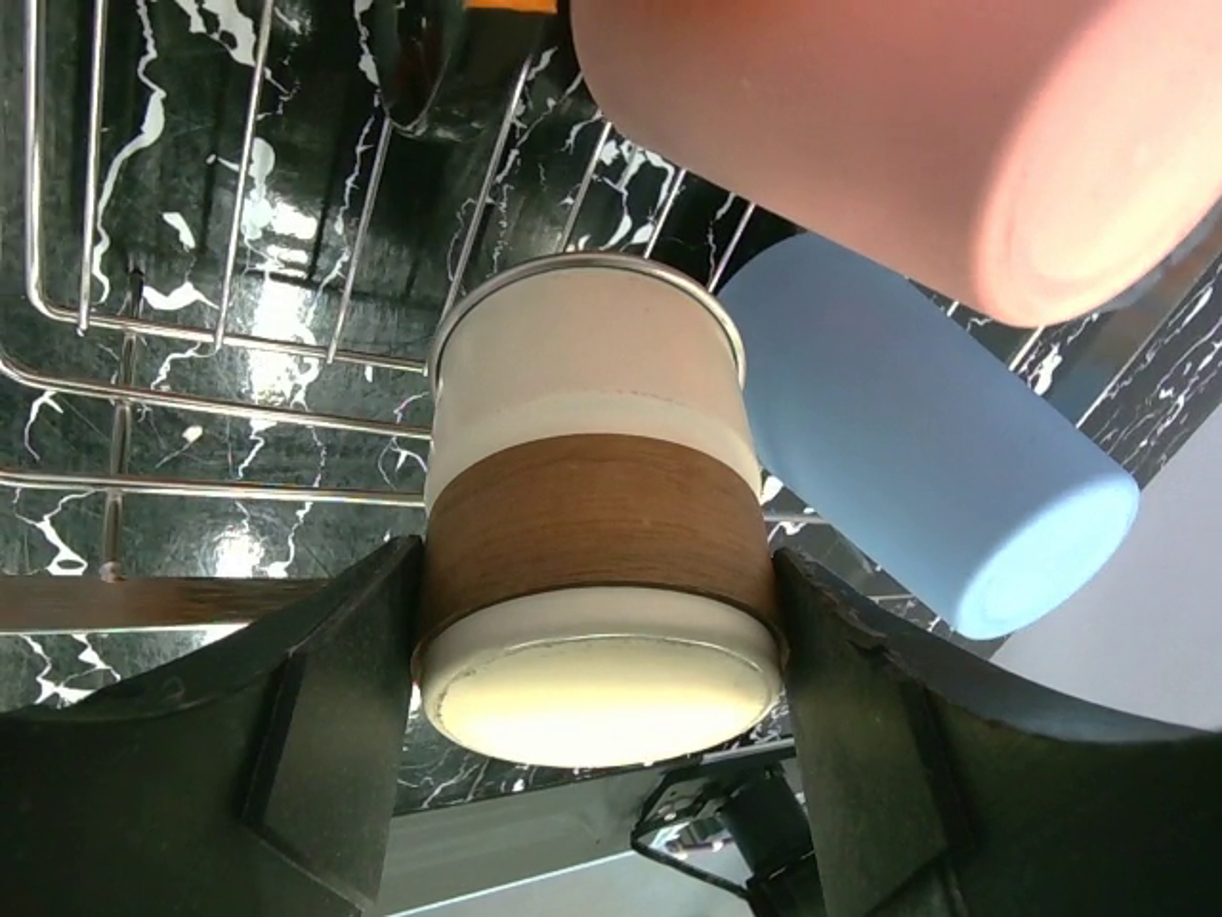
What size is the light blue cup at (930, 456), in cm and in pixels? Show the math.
Physical size ≈ 14.4 cm
Endpoints: (729, 282), (1080, 585)
Size in pixels = √((1080 − 729)² + (585 − 282)²) = 464 px
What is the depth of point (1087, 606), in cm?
68.1
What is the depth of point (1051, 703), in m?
0.072
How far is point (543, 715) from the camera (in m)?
0.128
